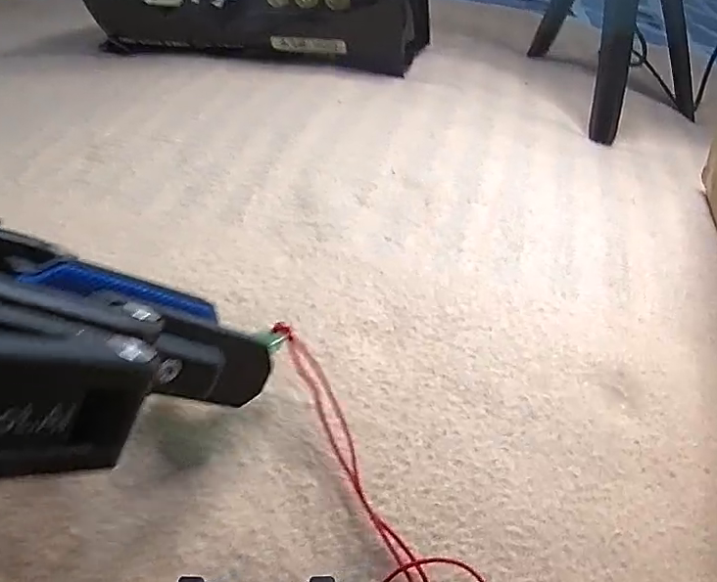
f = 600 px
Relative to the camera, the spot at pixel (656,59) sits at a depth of 447 millimetres.
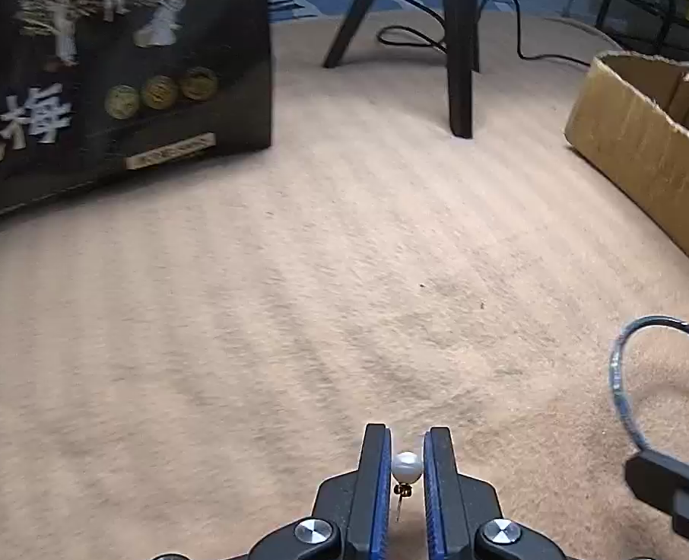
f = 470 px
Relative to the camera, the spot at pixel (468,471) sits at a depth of 131 millimetres.
